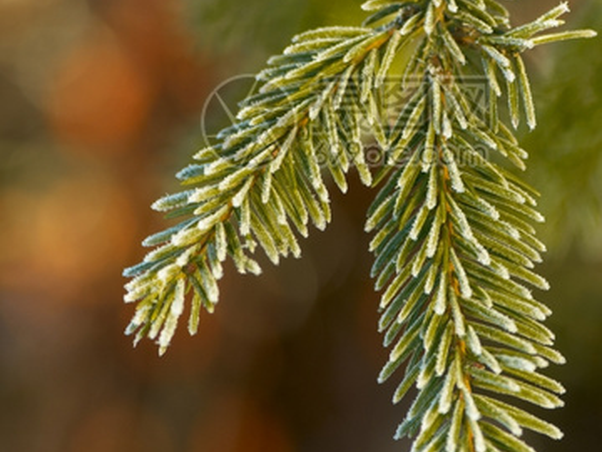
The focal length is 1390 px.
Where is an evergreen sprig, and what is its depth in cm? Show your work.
Pixel: (261, 176)
Edge pixels: (137, 337), (372, 32)
Span in the image = √((372 - 137)² + (337 - 32)²) = 385 px
Actual span ≈ 8.5 cm
Distance = focal length · actual span / span in the image = 1390 · 8.5 / 385 = 30.7 cm
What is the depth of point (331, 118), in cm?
30.7
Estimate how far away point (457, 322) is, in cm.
29.2
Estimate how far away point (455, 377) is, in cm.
29.4
